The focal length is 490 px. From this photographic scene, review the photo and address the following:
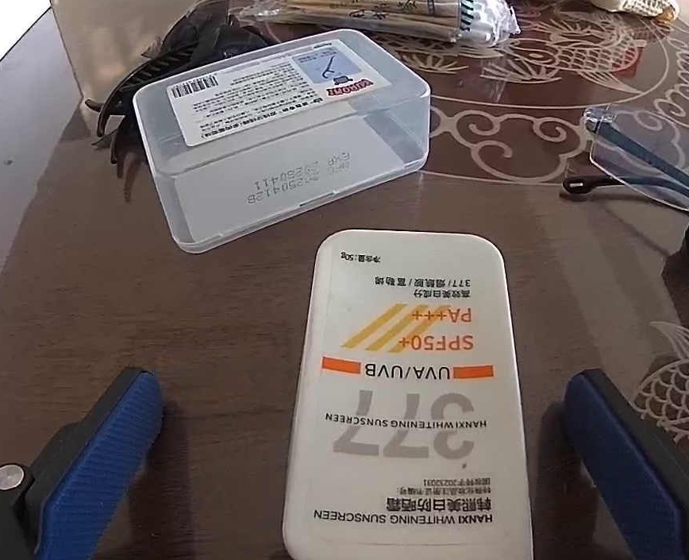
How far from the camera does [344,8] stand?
0.722 feet

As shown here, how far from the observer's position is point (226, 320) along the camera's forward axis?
0.441 feet

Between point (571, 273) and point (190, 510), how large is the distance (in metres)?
0.125

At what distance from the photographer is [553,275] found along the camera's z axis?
0.459ft

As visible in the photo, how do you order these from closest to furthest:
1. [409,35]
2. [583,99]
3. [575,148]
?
[575,148], [583,99], [409,35]

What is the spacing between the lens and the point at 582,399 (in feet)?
0.336

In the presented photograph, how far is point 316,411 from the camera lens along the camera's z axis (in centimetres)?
9.7

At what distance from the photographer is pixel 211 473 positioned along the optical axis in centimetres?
10.9

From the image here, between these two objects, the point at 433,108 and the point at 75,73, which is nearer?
the point at 433,108

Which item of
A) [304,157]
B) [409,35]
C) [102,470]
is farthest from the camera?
[409,35]

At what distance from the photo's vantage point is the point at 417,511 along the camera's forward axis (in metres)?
0.084

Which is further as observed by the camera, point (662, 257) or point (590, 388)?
point (662, 257)

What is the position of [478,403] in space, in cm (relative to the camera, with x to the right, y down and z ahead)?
(2.8, 2.6, 9.8)

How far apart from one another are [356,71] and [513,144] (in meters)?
0.070

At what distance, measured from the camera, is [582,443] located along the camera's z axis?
3.93 inches

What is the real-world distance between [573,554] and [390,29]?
0.228 metres

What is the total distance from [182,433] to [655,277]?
0.149 meters

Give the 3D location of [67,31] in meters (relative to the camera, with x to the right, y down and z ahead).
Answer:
(-0.199, -0.170, 0.273)

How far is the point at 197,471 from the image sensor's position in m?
0.109

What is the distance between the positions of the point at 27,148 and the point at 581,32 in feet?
1.034

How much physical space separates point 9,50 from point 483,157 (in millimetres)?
337

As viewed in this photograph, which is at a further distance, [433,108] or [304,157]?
[433,108]

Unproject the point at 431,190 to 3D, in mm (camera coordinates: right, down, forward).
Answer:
(30, -30, 162)
